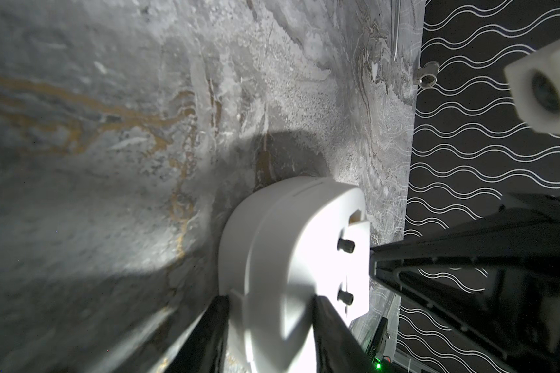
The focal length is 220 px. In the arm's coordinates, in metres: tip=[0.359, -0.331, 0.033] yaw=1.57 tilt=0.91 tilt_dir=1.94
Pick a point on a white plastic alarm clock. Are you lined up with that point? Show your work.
White plastic alarm clock: at (289, 237)
Where the gripper would land, going straight down: (271, 310)
Gap right in the image: about -0.001 m
Gap up in the image: about 0.034 m
Image right, in the arm's axes = (cos(yaw), sin(yaw)) = (cos(1.57), sin(1.57)) = (0.001, 1.000)
Image up, in the arm's axes = (-sin(yaw), cos(yaw)) = (-1.000, 0.001)
Move = gap right * image right + gap up * image up = -0.001 * (0.001, 1.000) + 0.034 * (-1.000, 0.001) = (-0.034, -0.001) m
Goal = tip + move = (0.359, -0.331) + (-0.034, -0.001) = (0.325, -0.332) m
Distance to move = sqrt((-0.034)^2 + (-0.001)^2) = 0.034 m
Lined up (within 0.02 m)? 0.034 >= 0.02, so no
